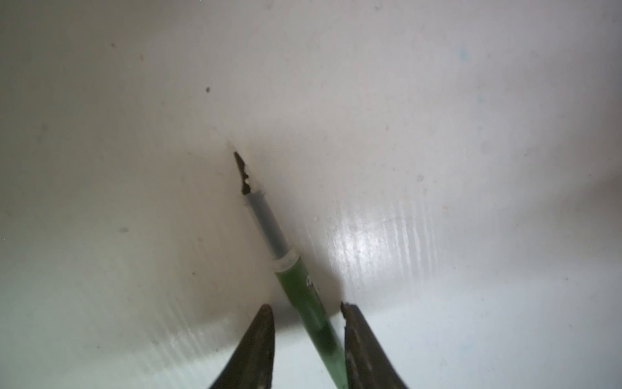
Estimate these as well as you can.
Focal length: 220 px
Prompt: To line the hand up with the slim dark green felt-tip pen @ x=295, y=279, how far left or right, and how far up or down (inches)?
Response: left 0.2 in, then up 0.6 in

